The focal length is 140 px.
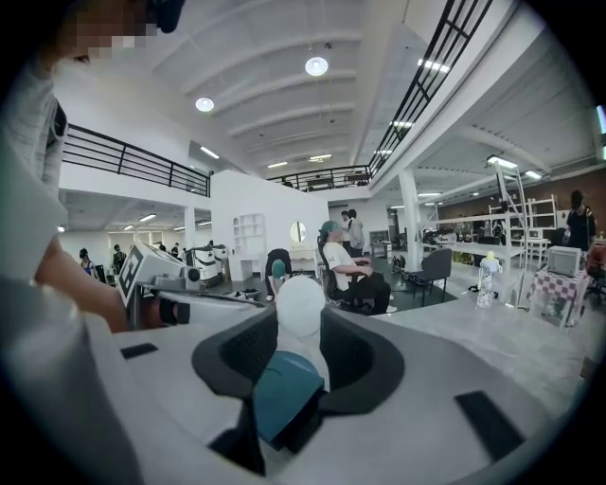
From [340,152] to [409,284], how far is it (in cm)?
825.7

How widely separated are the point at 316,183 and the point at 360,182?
6.013 feet

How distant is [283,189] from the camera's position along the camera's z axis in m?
4.21

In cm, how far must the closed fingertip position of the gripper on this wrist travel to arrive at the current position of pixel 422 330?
61.4

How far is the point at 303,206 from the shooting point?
416.2 centimetres

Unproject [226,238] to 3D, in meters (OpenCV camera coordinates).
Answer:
(-2.499, -0.048, 4.466)

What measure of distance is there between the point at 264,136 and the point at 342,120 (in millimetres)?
3804

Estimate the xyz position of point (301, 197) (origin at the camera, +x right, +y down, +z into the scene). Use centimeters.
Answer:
(0.7, -126.3, 416.3)

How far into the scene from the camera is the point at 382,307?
1547 millimetres

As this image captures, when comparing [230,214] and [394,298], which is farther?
[230,214]

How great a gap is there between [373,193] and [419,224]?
2.72m

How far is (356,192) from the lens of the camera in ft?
17.14

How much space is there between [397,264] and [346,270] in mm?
2673

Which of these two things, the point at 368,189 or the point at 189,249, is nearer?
the point at 189,249

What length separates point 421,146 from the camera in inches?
69.46

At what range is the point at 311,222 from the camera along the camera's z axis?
4.14 metres

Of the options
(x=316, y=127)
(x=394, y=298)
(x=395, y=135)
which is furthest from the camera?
(x=316, y=127)

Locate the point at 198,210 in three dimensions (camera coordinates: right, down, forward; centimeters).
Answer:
(-369.7, -103.9, 442.8)

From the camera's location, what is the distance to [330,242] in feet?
5.84

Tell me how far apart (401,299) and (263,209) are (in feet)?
13.51

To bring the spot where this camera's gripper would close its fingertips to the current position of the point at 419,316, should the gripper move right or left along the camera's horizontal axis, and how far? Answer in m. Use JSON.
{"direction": "right", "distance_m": 0.516}

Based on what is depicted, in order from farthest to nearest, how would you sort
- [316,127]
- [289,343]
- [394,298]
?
[316,127] > [394,298] > [289,343]

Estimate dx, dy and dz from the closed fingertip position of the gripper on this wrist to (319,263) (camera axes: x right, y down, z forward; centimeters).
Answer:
(51.1, 61.6, 378.8)

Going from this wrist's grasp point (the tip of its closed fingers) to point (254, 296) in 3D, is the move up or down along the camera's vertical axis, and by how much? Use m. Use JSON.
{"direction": "down", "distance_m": 1.088}

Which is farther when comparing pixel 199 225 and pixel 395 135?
pixel 199 225

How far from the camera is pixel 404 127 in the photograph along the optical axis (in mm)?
2434

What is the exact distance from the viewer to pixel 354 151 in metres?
6.39
